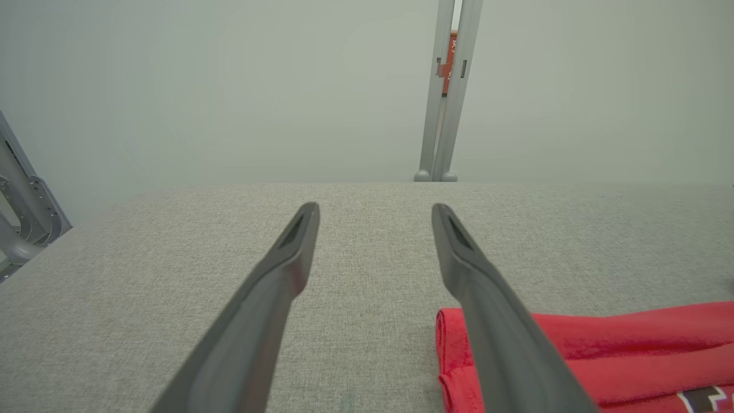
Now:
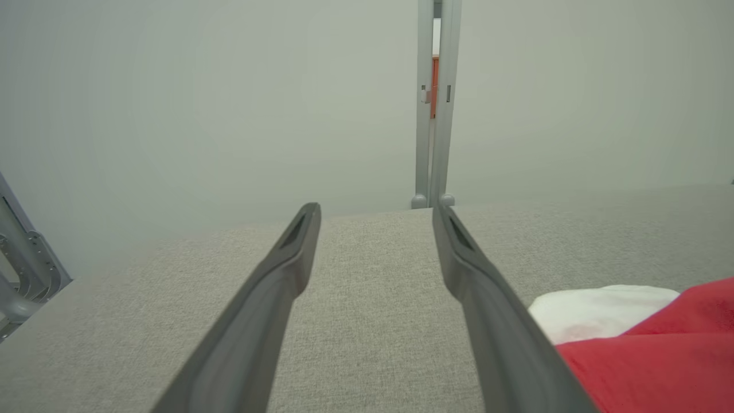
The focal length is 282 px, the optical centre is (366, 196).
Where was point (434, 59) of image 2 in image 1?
[452, 35]
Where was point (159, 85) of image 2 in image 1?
[167, 34]
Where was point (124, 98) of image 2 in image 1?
[131, 45]
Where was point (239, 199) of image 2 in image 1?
[243, 160]
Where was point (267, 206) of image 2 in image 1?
[270, 169]
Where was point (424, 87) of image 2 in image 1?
[439, 60]
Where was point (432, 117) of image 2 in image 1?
[444, 95]
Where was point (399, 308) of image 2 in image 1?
[402, 269]
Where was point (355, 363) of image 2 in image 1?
[358, 314]
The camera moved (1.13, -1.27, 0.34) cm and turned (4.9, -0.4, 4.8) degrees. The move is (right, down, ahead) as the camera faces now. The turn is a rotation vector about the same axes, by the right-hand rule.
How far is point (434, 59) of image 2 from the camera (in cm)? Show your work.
In image 1: (452, 35)
Lens distortion: small
With the camera's turn undone = (452, 35) rotated by (-4.9, 0.4, -4.8) degrees = (438, 59)
Parallax in x = 438 - 434 = 4 px, too small to triangulate
Depth ~ 58.4 cm
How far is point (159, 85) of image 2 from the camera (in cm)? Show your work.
In image 1: (167, 34)
Lens distortion: small
With the camera's turn undone = (167, 34) rotated by (-4.9, 0.4, -4.8) degrees = (167, 81)
Parallax in x = 167 - 159 = 8 px, too small to triangulate
Depth ~ 56.6 cm
